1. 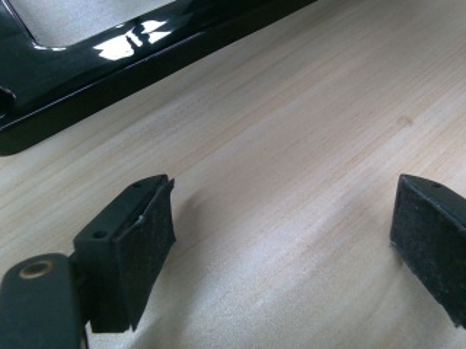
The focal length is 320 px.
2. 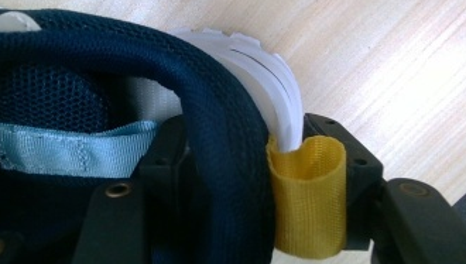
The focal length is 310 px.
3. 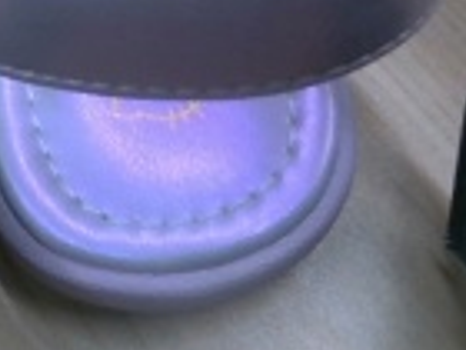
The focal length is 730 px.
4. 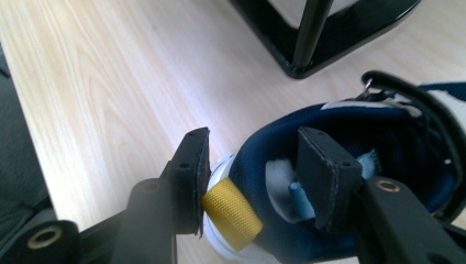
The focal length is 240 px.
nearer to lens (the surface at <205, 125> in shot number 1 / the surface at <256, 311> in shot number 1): the surface at <256, 311> in shot number 1
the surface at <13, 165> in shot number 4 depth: 323 millimeters
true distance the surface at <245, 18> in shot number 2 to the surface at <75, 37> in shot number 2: 104 millimeters
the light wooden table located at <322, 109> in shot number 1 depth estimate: 130 millimeters
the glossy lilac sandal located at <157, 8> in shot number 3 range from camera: 58 millimeters
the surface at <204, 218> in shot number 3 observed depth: 95 millimeters
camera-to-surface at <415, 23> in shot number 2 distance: 162 millimeters
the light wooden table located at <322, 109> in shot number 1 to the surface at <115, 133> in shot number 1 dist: 84 millimeters
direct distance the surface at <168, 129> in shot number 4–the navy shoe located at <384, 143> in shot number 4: 161 millimeters
